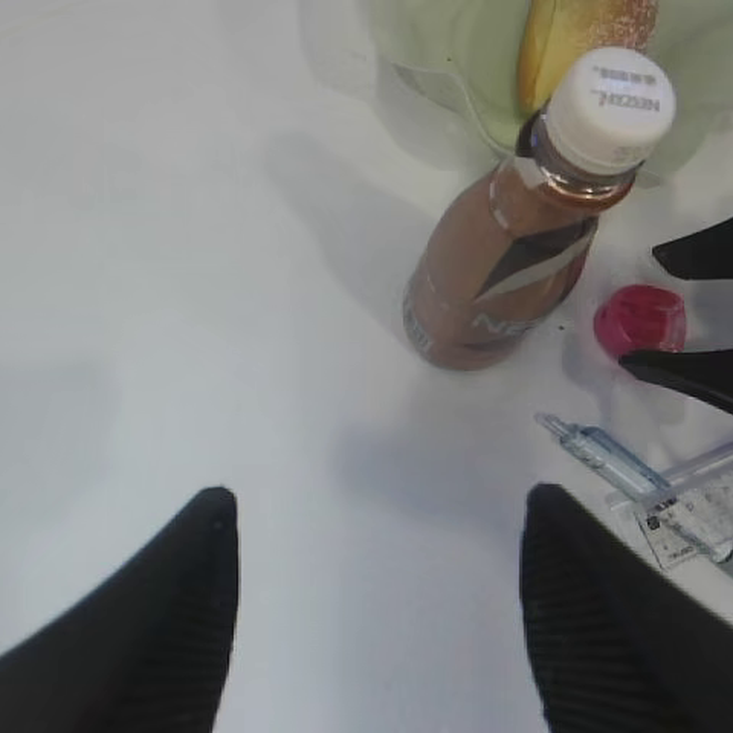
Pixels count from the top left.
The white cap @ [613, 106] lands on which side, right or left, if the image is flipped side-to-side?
left
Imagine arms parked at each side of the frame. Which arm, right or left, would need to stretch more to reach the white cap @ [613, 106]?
left
